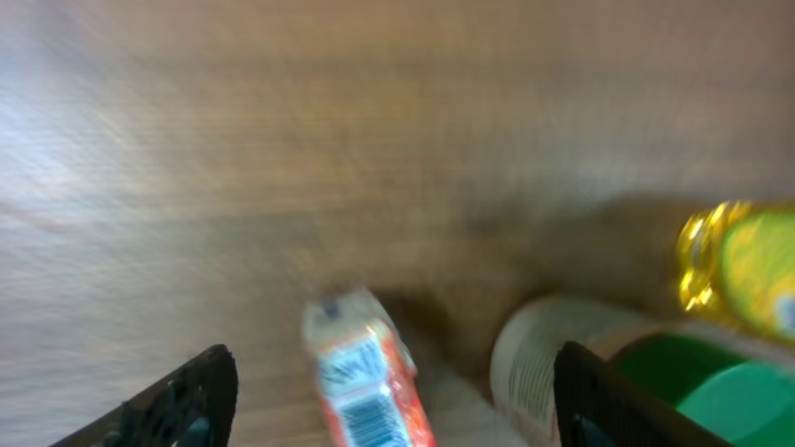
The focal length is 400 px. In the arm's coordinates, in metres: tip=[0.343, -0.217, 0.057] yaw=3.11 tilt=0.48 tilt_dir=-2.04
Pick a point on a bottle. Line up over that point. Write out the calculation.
Bottle: at (735, 246)
Where the gripper would land: (384, 348)
Error right in the image ≈ 0.155 m
Error up in the image ≈ 0.025 m
Image right, in the arm's axes = (cos(yaw), sin(yaw)) = (cos(3.11), sin(3.11)) = (-1.000, 0.032)
Image up, in the arm's axes = (-sin(yaw), cos(yaw)) = (-0.032, -1.000)
Move = error right · image right + error up · image up = 0.155 · (-1.000, 0.032) + 0.025 · (-0.032, -1.000) = (-0.156, -0.020) m
Goal = tip + move = (0.343, -0.217) + (-0.156, -0.020) = (0.187, -0.237) m
Distance to move = √((-0.156)² + (-0.020)²) = 0.157 m
Already lined up (within 0.02 m)? 0.157 ≥ 0.02, so no
